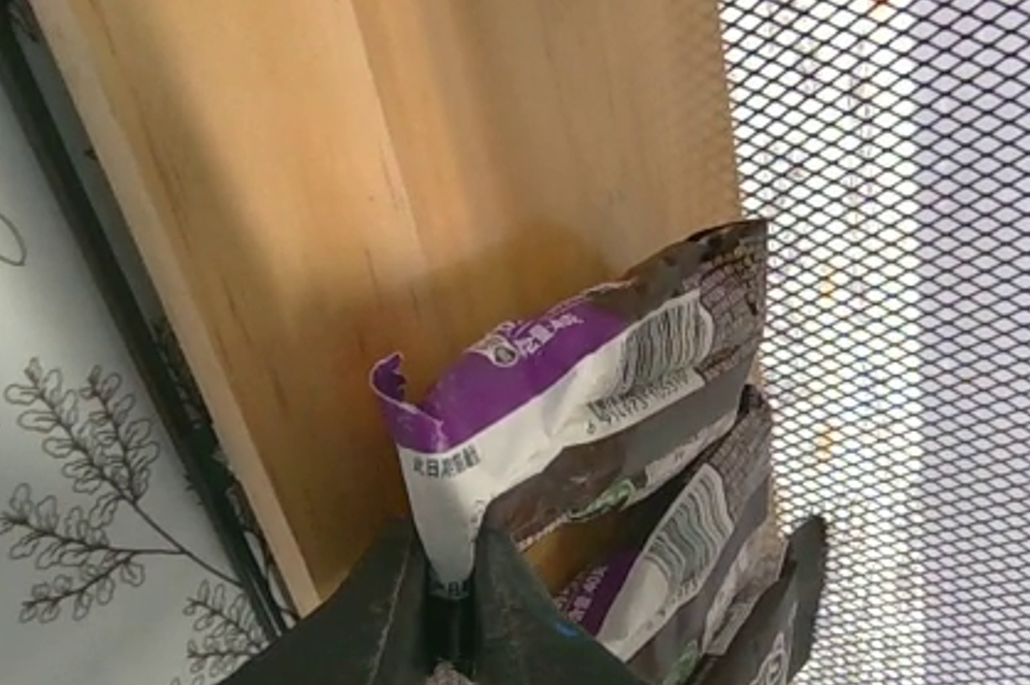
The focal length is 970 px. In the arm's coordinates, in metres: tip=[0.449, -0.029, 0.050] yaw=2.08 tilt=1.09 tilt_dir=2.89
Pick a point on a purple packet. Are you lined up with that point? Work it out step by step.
Purple packet: pixel (553, 385)
Spot straight below the gripper: (321, 520)
Gap right in the picture ≈ 0.007 m
Gap up in the picture ≈ 0.026 m
Picture right, in the arm's axes = (cos(yaw), sin(yaw)) = (cos(2.08), sin(2.08)) = (-0.487, 0.873)
Picture up, in the arm's axes = (-sin(yaw), cos(yaw)) = (-0.873, -0.487)
Move = gap right × picture right + gap up × picture up = 0.007 × (-0.487, 0.873) + 0.026 × (-0.873, -0.487) = (-0.026, -0.007) m
New position = tip + move = (0.449, -0.029) + (-0.026, -0.007) = (0.423, -0.036) m
Distance to move = √((-0.026)² + (-0.007)²) = 0.027 m
Lined up (within 0.02 m)? 0.027 ≥ 0.02, so no
